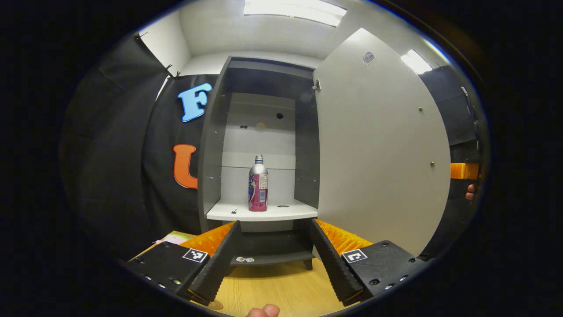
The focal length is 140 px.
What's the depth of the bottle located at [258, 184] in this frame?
40.7 centimeters.
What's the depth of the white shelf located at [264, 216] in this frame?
35.3 centimeters.
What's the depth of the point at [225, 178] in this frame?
55.2 centimeters.
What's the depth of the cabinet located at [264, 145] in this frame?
60.7 centimeters.
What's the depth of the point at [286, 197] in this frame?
60.9 centimeters.
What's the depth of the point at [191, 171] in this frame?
66.3 centimeters.
